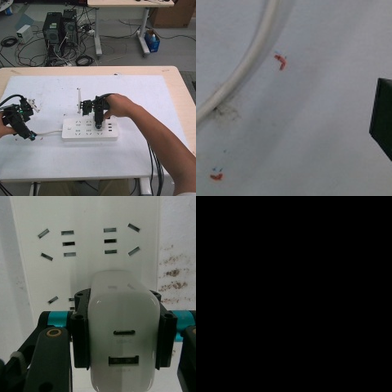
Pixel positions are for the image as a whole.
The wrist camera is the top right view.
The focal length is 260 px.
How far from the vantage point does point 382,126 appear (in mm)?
111

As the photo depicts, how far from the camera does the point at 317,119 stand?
0.625ft

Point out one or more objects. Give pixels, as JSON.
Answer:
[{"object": "cord", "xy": [258, 42]}]

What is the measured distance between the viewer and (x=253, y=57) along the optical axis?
17.6 centimetres

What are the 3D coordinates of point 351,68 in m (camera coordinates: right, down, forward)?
(0.039, -0.021, 0.188)

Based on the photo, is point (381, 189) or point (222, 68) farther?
point (381, 189)

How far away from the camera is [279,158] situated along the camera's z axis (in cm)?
19.2

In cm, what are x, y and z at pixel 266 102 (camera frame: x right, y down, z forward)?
(-2.0, 0.3, 18.5)

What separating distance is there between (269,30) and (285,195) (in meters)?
0.120

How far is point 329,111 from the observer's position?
191 millimetres

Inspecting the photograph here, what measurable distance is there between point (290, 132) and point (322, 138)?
2.4 centimetres

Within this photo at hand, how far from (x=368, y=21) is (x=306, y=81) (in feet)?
0.192

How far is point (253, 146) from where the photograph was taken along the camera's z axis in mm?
188

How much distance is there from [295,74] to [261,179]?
0.081 m

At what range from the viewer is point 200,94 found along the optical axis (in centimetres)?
17.9

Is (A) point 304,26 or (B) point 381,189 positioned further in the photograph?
(B) point 381,189

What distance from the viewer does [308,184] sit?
0.197 meters
